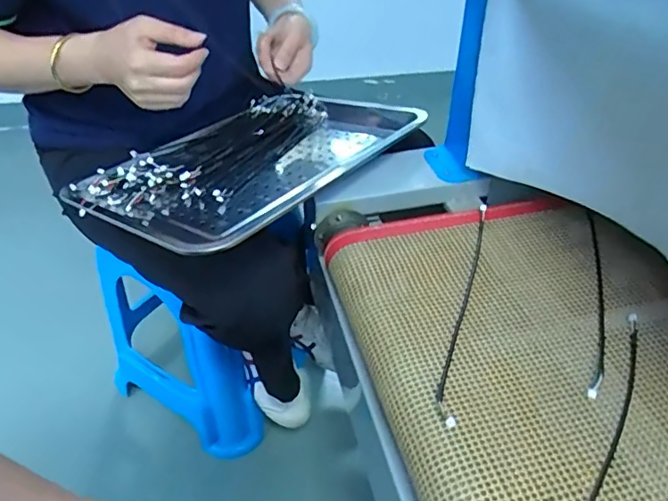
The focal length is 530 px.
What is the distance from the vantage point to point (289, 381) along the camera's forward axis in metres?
0.794

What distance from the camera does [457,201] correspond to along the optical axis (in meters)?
0.634

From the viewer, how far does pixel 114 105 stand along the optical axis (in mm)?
741

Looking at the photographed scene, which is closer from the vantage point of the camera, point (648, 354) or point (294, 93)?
point (648, 354)

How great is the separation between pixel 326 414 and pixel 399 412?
0.666m

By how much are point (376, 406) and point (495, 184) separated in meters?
0.293

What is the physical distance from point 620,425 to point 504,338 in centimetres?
10.7

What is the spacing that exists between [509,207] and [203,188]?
35.6cm

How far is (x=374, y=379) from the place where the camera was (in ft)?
1.513

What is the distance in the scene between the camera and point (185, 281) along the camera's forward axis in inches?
25.61

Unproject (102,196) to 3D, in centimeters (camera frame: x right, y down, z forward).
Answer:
(-27.3, -6.4, 63.0)

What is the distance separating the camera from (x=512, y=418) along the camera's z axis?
0.403 meters

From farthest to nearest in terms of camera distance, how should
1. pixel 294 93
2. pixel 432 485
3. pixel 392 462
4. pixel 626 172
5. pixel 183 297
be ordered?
pixel 294 93 > pixel 183 297 > pixel 626 172 > pixel 392 462 > pixel 432 485

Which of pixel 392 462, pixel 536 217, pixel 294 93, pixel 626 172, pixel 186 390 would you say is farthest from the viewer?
pixel 186 390

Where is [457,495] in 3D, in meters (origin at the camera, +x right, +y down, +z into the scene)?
(0.084, 0.167, 0.364)

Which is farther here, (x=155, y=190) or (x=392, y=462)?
(x=155, y=190)

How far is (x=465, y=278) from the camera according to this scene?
0.516 meters

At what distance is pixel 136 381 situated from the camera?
1.017 meters

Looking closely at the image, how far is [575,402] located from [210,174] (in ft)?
1.549

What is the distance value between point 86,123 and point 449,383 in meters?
0.590

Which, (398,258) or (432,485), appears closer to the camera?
(432,485)

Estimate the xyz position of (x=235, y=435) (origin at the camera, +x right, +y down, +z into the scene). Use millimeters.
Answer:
(-187, 349, 1007)

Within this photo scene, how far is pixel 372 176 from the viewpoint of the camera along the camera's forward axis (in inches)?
24.80
